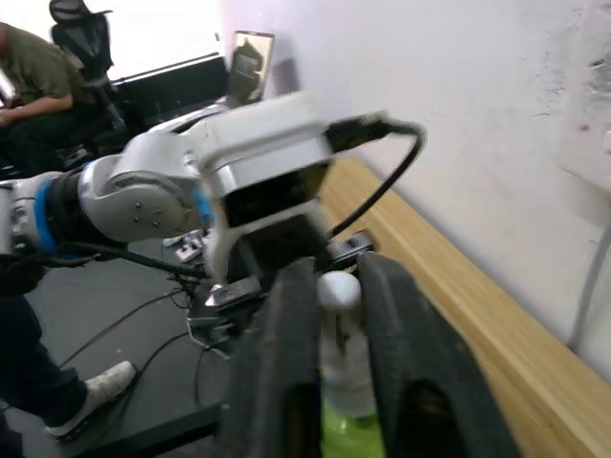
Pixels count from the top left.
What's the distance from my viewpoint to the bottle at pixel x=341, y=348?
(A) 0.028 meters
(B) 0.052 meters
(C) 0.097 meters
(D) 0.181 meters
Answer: (C)
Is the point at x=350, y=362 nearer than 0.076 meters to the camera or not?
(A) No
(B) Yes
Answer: (A)
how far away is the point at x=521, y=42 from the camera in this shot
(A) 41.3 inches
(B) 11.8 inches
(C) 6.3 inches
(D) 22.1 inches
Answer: (B)
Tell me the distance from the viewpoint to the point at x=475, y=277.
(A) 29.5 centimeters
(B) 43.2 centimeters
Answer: (B)
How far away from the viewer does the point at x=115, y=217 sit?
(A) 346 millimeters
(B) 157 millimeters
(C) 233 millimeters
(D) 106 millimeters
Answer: (C)
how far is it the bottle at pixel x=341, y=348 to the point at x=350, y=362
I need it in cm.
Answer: 0.7 centimeters
